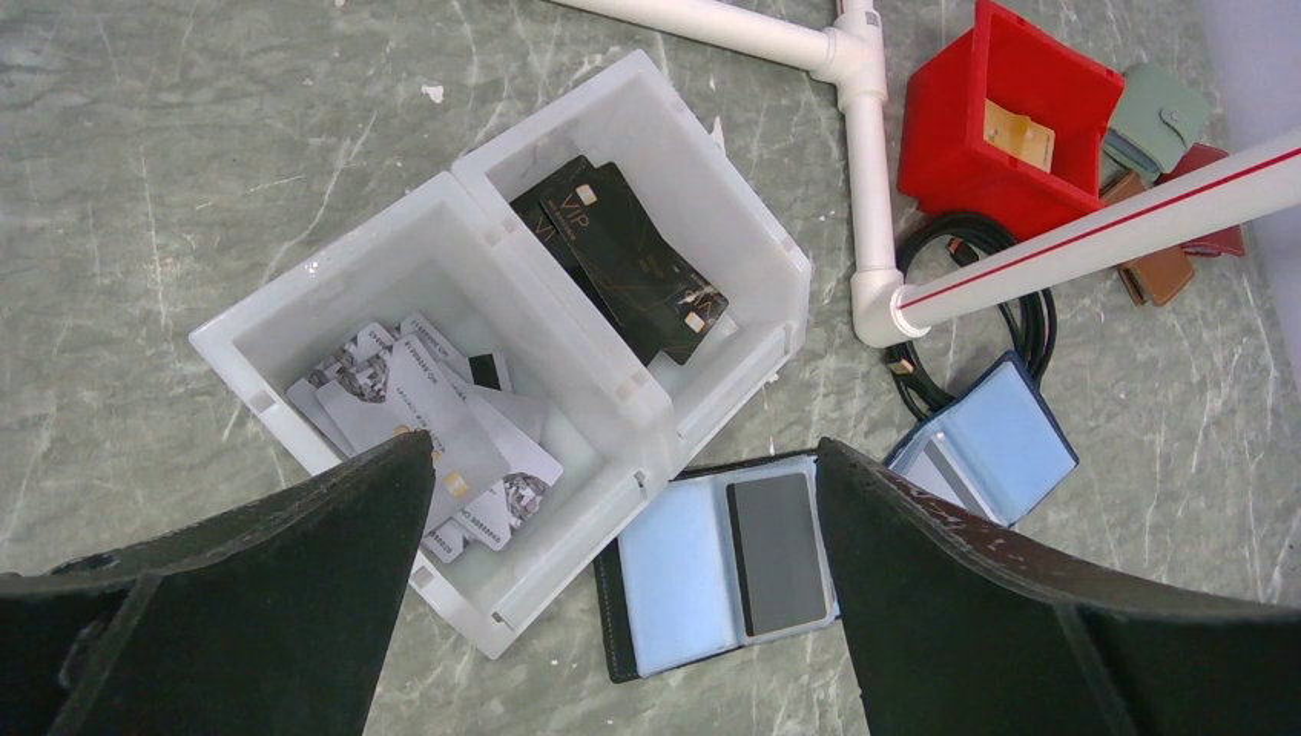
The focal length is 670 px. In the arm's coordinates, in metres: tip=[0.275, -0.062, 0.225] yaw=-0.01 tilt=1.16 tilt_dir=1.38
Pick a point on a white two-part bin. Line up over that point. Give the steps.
White two-part bin: pixel (445, 259)
Spot straight below the gripper: (489, 493)
Gap right in the picture ≈ -0.031 m
Gap up in the picture ≈ 0.114 m
Picture right, in the arm's axes = (cos(yaw), sin(yaw)) = (cos(-0.01), sin(-0.01)) = (1.000, -0.010)
Picture up, in the arm's axes = (-sin(yaw), cos(yaw)) = (0.010, 1.000)
Move = gap right × picture right + gap up × picture up = -0.031 × (1.000, -0.010) + 0.114 × (0.010, 1.000) = (-0.030, 0.114) m
Target = tip + move = (0.275, -0.062) + (-0.030, 0.114) = (0.245, 0.052) m
Distance to move = √((-0.030)² + 0.114²) = 0.118 m
Lined up already (within 0.02 m)? 0.118 ≥ 0.02, so no
